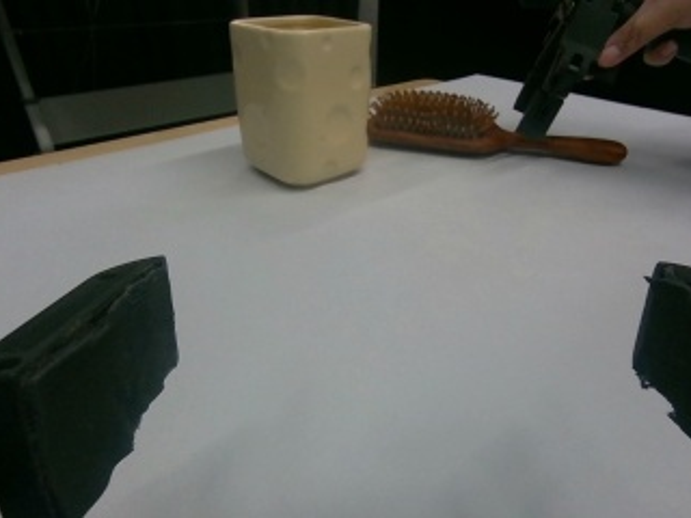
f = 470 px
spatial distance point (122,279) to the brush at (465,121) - 38.8 cm
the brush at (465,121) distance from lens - 41.5 cm
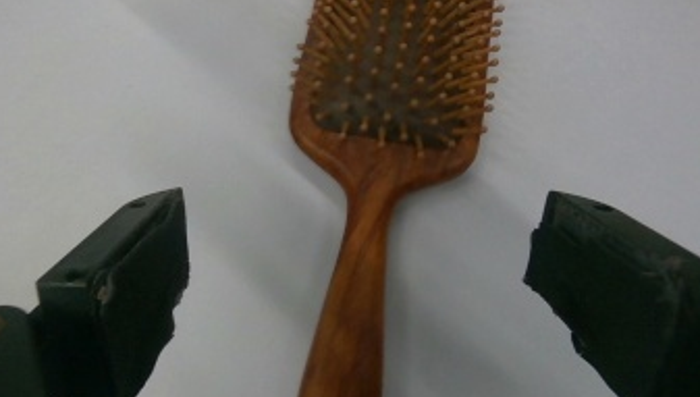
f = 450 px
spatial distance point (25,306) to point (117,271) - 14.3 cm
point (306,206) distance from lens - 19.2 cm
